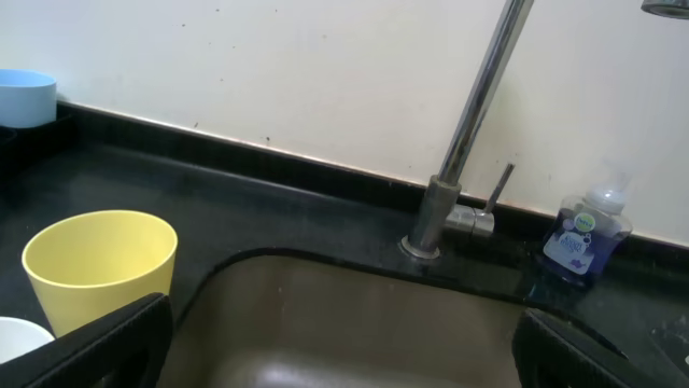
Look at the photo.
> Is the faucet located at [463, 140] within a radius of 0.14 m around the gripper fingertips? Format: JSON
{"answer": false}
